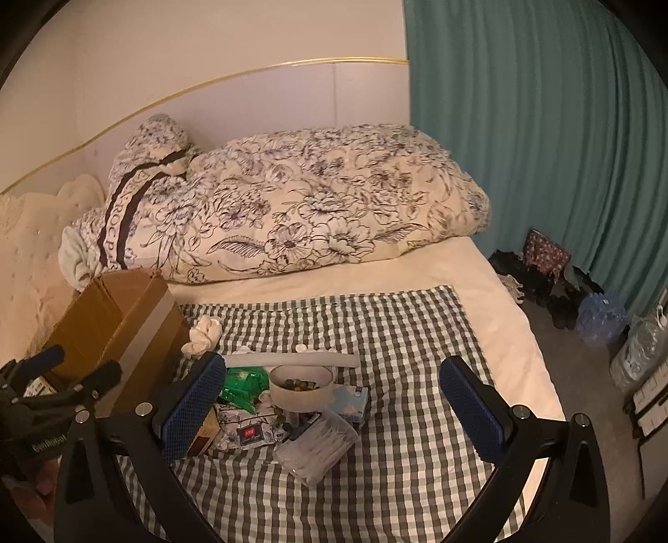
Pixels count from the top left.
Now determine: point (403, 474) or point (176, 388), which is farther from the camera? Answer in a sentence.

Between point (403, 474) and point (176, 388), the one lying at greater depth is point (403, 474).

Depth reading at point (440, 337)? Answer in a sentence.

Point (440, 337) appears at a camera distance of 38.7 cm.

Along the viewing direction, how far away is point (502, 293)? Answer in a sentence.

Point (502, 293) sits 45.0 cm from the camera.

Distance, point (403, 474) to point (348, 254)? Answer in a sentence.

The Euclidean distance from point (403, 474) to point (348, 254) measures 43.9 cm.

